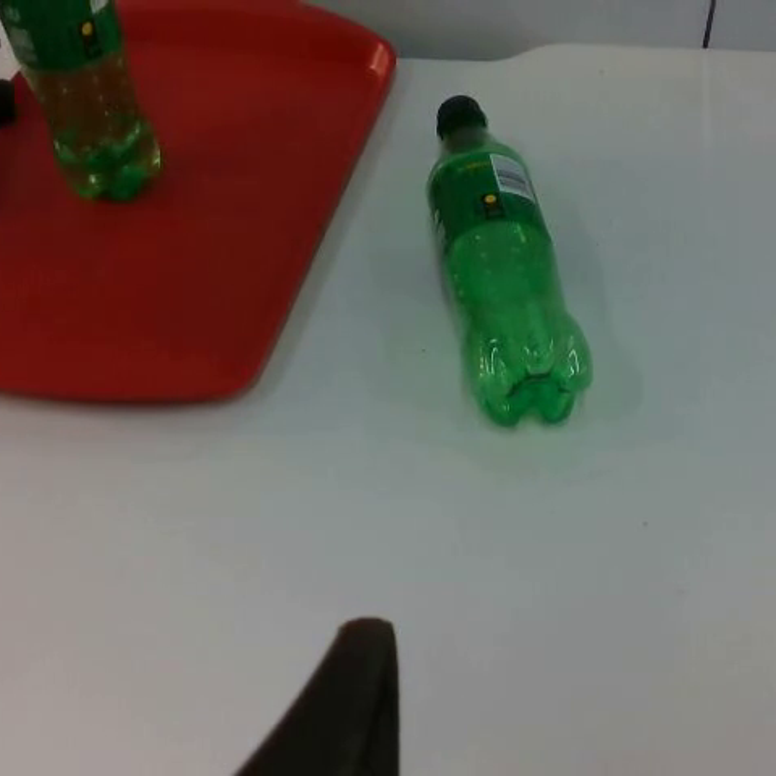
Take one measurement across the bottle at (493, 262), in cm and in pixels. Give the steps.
Real size ≈ 5.7 cm
Edge pixels: (448, 278), (552, 243)
Apparent size = √((552 - 448)² + (278 - 243)²) = 110 px
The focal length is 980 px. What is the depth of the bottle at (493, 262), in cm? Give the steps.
Depth = focal length · real size / apparent size = 980 · 5.7 / 110 = 50.8 cm
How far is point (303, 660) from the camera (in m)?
0.417
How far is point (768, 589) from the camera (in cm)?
43.2
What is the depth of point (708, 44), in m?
0.701
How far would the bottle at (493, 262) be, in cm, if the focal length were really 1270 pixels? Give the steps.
Depth = focal length · real size / apparent size = 1270 · 5.7 / 110 = 65.8 cm
